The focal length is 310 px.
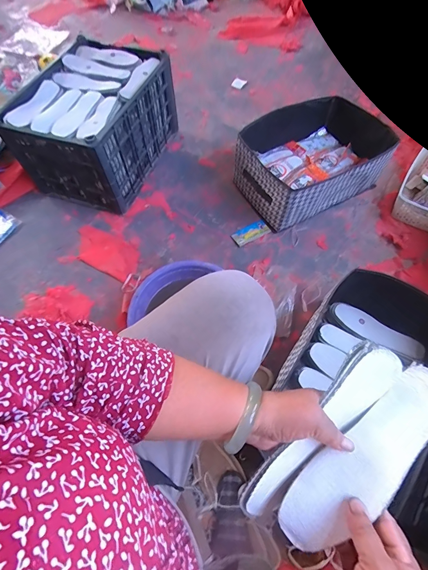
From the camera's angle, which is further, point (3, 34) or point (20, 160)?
point (3, 34)

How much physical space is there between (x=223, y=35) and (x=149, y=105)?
3.030ft

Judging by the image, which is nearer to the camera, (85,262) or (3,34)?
(85,262)

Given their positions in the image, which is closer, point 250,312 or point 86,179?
point 250,312

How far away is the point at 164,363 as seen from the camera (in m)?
0.316

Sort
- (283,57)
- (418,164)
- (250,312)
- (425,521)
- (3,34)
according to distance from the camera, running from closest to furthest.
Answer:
(250,312), (425,521), (418,164), (283,57), (3,34)

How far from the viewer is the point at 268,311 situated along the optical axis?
0.383 m

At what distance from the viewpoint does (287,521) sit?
316 millimetres

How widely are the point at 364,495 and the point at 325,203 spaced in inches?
33.02

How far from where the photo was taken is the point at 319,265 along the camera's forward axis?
3.062 feet

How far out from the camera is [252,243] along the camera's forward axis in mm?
974

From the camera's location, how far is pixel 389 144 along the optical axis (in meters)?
0.957

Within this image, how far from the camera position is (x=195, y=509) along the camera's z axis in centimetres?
63.2

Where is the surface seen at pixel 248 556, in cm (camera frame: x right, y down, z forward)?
(6.5, 51.3, 58.0)

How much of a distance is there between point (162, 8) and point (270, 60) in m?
0.699

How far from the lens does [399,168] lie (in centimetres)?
112.1

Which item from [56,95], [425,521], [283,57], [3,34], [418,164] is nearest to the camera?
[425,521]

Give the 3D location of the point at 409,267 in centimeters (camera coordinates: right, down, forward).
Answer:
(58.8, -5.2, 92.4)

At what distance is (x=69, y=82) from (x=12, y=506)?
1.168 meters

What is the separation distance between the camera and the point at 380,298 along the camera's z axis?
76.9 centimetres

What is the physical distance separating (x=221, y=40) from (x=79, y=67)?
903mm

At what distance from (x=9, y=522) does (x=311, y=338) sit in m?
0.705

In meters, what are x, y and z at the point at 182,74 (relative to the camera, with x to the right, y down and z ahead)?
(-0.147, -0.985, 1.433)
